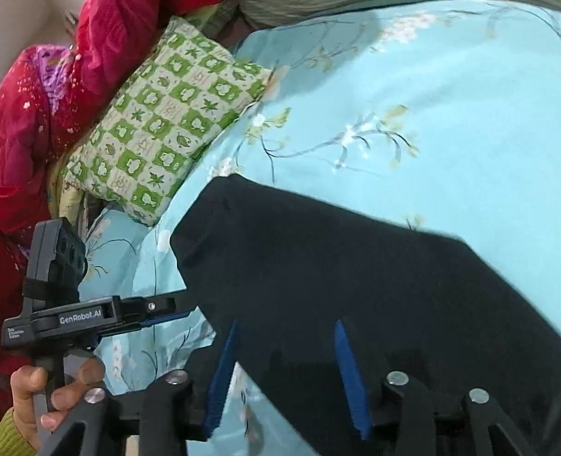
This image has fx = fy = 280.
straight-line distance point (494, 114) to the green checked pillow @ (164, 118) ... 39.8 centimetres
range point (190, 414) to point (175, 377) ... 1.4 centimetres
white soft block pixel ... no white soft block visible
